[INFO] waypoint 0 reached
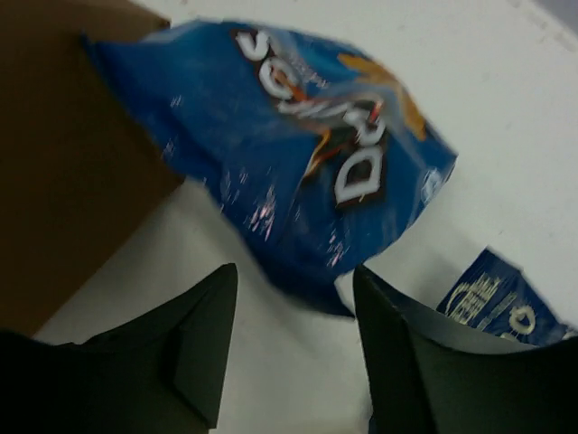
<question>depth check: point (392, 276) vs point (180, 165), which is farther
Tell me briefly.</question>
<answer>Point (392, 276) is more distant.</answer>
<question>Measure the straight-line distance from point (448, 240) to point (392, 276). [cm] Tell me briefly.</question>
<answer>Estimated: 5.5cm.</answer>
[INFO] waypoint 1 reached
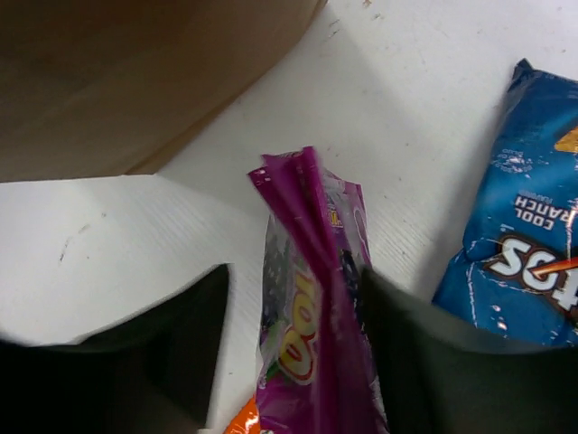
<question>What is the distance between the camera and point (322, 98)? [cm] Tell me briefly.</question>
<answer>I'd say 28.7cm.</answer>
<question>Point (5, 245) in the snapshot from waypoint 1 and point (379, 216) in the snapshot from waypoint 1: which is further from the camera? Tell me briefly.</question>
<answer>My answer is point (5, 245) in the snapshot from waypoint 1.</answer>
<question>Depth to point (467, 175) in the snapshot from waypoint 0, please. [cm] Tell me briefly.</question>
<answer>Approximately 29.3cm.</answer>
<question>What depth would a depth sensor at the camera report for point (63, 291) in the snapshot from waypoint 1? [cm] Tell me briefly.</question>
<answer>Looks like 31.1cm.</answer>
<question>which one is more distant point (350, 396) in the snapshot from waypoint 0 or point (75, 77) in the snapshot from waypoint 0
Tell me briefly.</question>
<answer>Point (350, 396) in the snapshot from waypoint 0, it's more distant.</answer>
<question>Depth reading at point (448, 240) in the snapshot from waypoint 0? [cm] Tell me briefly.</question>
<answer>I'd say 28.0cm.</answer>
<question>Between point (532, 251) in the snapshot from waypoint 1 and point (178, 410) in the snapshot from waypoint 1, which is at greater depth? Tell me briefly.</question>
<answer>It would be point (532, 251) in the snapshot from waypoint 1.</answer>
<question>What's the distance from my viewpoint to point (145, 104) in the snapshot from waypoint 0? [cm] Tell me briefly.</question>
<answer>Around 14.2cm.</answer>
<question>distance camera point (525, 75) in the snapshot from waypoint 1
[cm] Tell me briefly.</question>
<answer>I'd estimate 25.4cm.</answer>
